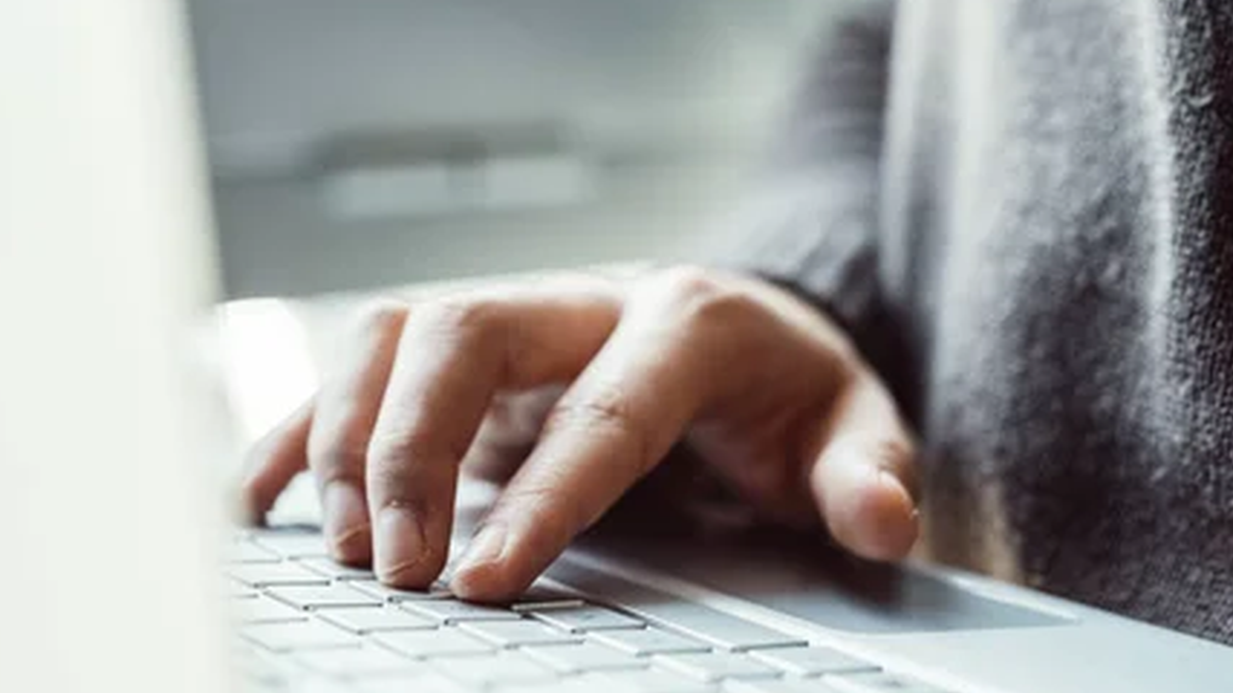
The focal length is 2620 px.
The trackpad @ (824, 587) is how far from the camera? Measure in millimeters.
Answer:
610 mm
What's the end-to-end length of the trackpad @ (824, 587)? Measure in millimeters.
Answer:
114 mm
